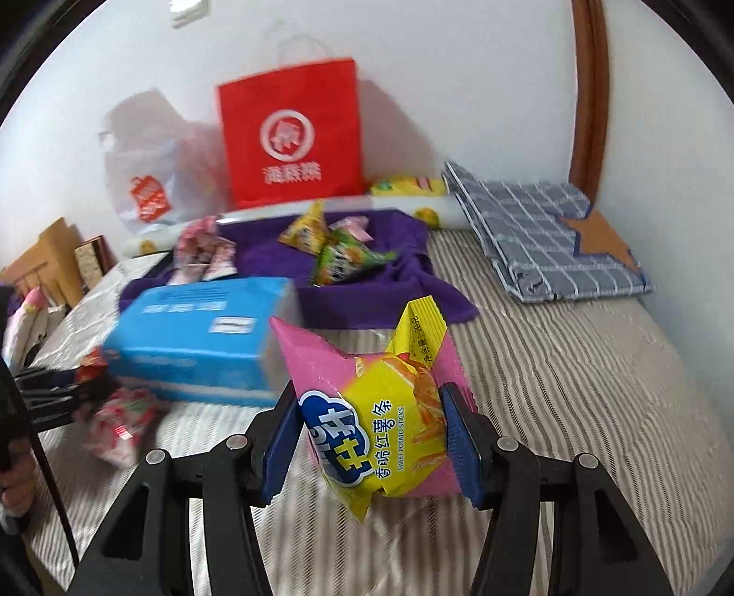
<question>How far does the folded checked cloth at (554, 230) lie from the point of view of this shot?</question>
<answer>34.5 centimetres</answer>
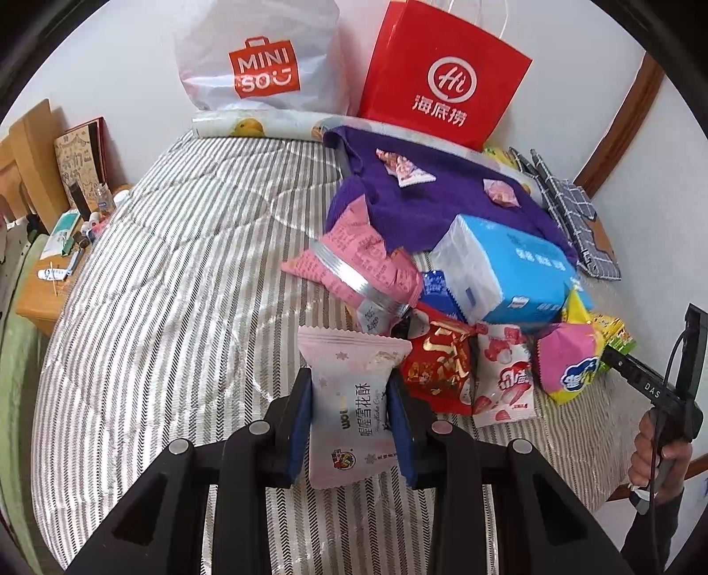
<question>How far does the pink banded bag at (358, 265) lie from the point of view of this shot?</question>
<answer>15.1 centimetres</answer>
